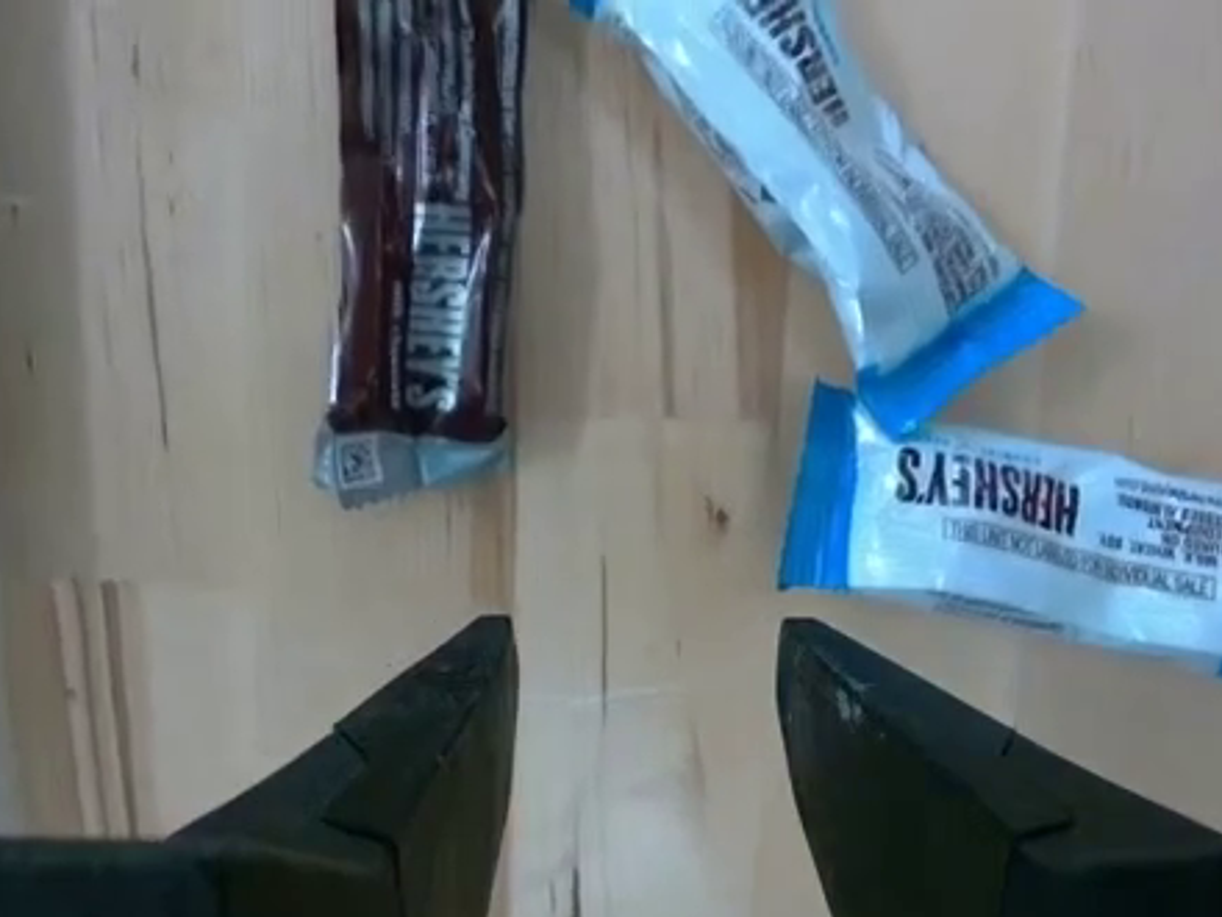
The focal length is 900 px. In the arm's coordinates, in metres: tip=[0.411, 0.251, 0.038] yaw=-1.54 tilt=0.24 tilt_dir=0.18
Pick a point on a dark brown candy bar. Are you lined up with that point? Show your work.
Dark brown candy bar: at (431, 54)
Spot straight below the gripper: (645, 591)
Gap right in the image ≈ -0.032 m
Gap up in the image ≈ 0.081 m
Image right, in the arm's axes = (cos(yaw), sin(yaw)) = (cos(-1.54), sin(-1.54)) = (0.031, -1.000)
Image up, in the arm's axes = (-sin(yaw), cos(yaw)) = (1.000, 0.031)
Move = gap right · image right + gap up · image up = -0.032 · (0.031, -1.000) + 0.081 · (1.000, 0.031) = (0.080, 0.035) m
Target = tip + move = (0.411, 0.251) + (0.080, 0.035) = (0.491, 0.286) m
Length of the move = √(0.080² + 0.035²) = 0.087 m
Lined up (within 0.02 m)? 0.087 ≥ 0.02, so no
